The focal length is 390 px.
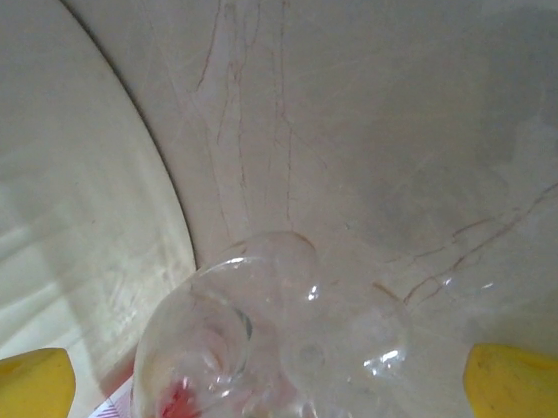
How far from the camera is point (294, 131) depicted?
0.102 metres

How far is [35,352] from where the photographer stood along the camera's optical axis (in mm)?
83

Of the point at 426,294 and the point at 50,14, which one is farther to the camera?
the point at 50,14

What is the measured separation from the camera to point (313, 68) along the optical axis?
90mm

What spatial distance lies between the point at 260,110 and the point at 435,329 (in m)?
0.073

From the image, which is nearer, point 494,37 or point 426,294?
point 494,37

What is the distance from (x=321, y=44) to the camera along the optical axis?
8.6 cm

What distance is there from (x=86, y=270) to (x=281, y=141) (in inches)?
3.16

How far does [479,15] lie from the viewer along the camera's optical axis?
6.5 cm

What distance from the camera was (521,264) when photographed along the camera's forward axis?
0.079 metres

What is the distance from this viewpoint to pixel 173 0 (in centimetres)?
10.9

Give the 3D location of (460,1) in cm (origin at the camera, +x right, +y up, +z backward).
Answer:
(2.9, 3.4, -6.6)

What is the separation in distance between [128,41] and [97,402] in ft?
0.460

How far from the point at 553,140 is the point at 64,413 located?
11.4cm

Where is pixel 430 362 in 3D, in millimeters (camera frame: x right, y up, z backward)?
(42, -42, -108)

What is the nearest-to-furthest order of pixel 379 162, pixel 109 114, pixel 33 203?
1. pixel 379 162
2. pixel 33 203
3. pixel 109 114

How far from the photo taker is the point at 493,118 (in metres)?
0.070

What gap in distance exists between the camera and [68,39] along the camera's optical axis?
0.136m

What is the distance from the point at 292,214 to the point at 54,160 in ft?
0.255

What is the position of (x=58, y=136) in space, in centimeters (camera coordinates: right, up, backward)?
(-7.1, 2.4, -12.4)

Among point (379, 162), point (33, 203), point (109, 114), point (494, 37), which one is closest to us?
point (494, 37)

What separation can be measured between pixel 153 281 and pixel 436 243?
0.358ft

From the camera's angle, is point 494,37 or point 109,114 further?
point 109,114
